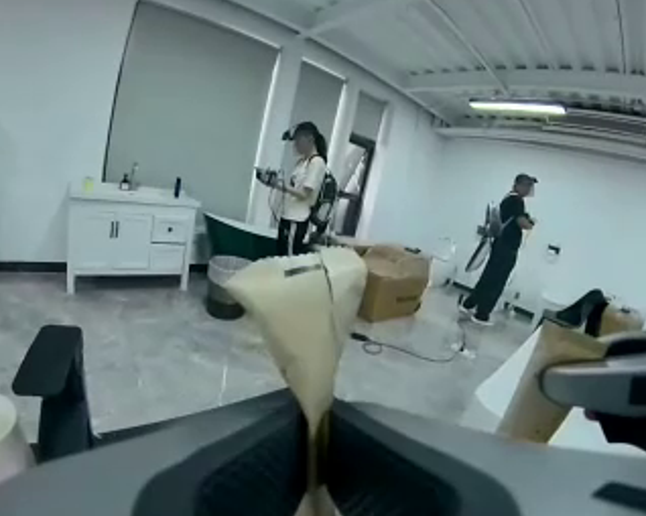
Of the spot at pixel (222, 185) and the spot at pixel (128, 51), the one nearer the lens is the spot at pixel (128, 51).
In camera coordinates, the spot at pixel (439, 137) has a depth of 4.96 metres.
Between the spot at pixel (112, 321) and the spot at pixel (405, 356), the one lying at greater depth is the spot at pixel (405, 356).
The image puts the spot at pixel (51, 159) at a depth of 1.94 metres.
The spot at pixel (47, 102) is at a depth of 1.78 metres.
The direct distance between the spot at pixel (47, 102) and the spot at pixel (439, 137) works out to 5.38 metres.
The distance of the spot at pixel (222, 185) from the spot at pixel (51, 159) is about 1.64 metres.
